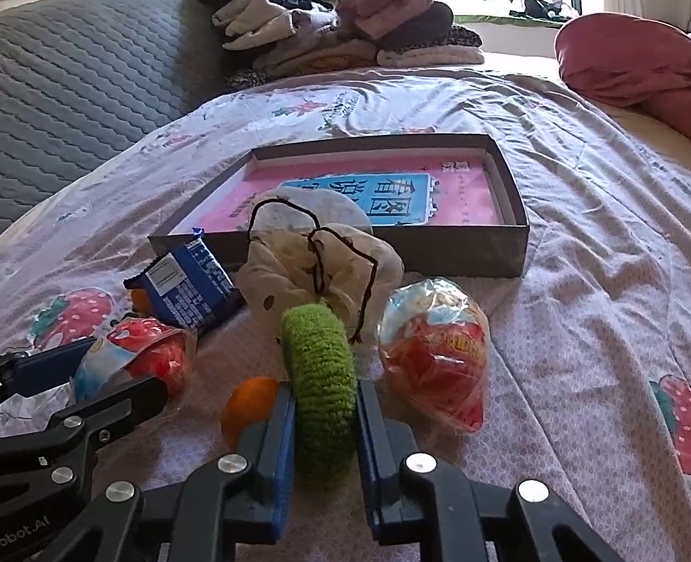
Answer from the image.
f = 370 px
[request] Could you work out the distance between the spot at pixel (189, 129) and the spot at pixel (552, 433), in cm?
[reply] The straight-line distance between the spot at pixel (189, 129) and the spot at pixel (552, 433) is 85.3 centimeters.
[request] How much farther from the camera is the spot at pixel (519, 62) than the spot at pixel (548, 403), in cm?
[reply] Behind the spot at pixel (548, 403), at a greater camera distance, sits the spot at pixel (519, 62), by 94.4 centimeters.
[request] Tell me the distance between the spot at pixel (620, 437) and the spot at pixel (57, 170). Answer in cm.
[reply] Between the spot at pixel (620, 437) and the spot at pixel (57, 170), the distance is 102.1 centimeters.
